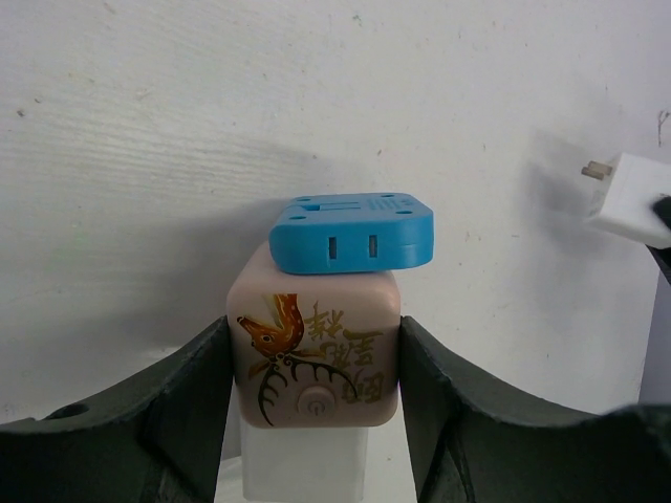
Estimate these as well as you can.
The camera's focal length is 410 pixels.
the plug at (629,200) depth (from camera):
11.1 inches.
the surface at (259,256) observed depth:
5.9 inches.
camera-to-white block at (305,461) distance:
6.4 inches.
the surface at (39,125) ↔ the blue adapter at (351,234) distance:
4.5 inches.
true distance the plug at (629,200) to the white block at (305,461):
10.8 inches.
the blue adapter at (351,234) z distance from camera:
5.0 inches.
depth reading for the pink cube socket at (316,351):
5.1 inches.
